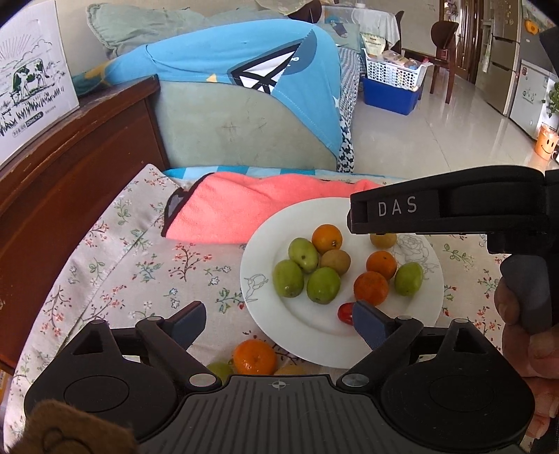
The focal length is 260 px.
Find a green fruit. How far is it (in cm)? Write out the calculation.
Location: (288, 278)
Opposite edges: (284, 260), (292, 297)
Size in pixels = √((292 − 284)² + (297 − 260)²) = 38 px
Real size ≈ 3.4 cm
Distance = focal length × real size ÷ size in pixels = 260 × 3.4 ÷ 38 = 23.3 cm
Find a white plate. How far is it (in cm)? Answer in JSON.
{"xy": [307, 328], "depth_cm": 20.9}
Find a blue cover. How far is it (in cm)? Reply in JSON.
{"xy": [290, 60], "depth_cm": 28.9}
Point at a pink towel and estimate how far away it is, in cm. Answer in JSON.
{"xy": [226, 207], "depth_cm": 30.4}
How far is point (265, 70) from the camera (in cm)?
30.4
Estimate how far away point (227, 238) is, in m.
0.287
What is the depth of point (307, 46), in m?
0.272
